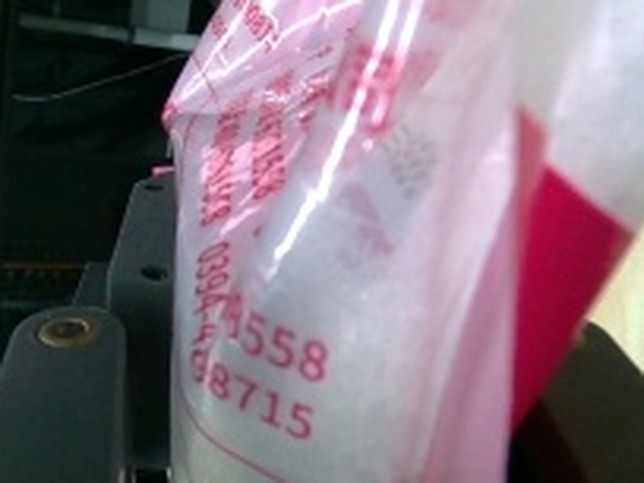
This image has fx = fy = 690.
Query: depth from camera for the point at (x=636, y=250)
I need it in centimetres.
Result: Approximately 21.5 centimetres.
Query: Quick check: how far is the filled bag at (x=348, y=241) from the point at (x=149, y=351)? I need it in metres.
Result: That's roughly 0.038 metres.
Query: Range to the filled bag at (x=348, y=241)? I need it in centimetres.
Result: Somewhere near 5.9 centimetres.
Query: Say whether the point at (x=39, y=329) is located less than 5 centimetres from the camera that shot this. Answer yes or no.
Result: No.
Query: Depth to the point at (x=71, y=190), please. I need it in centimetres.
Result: About 184.4 centimetres.
